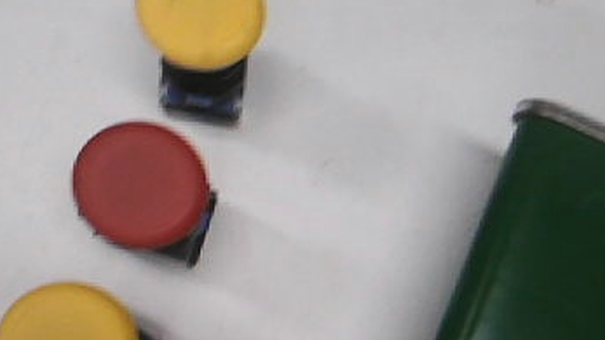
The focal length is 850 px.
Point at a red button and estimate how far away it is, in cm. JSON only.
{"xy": [140, 183], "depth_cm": 24.7}
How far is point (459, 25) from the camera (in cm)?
34.3
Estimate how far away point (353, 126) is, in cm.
33.4
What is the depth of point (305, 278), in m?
0.327
